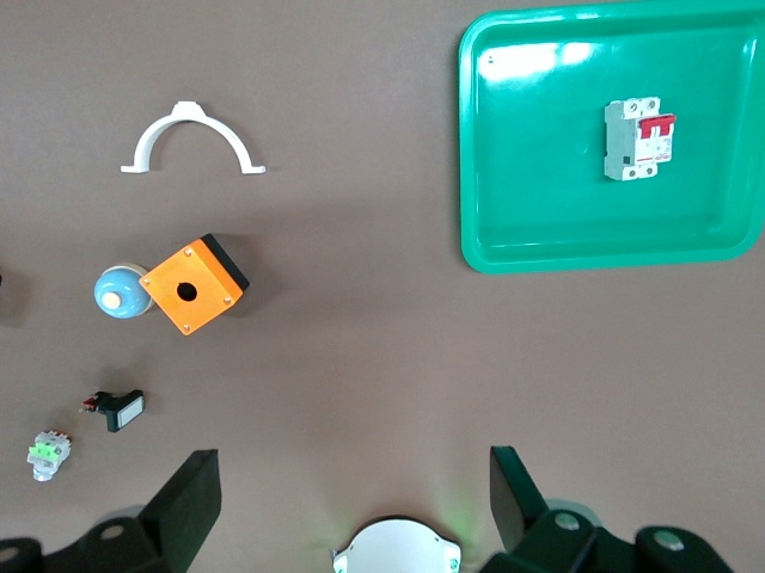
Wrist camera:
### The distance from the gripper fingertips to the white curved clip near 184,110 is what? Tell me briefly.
My estimate: 445 millimetres.

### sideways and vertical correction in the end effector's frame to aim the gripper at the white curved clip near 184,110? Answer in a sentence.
It's 195 millimetres to the left and 207 millimetres up in the gripper's frame.

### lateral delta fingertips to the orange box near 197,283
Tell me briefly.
Estimate: 184 millimetres to the left.

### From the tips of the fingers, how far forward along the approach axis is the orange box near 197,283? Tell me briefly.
Approx. 330 millimetres.

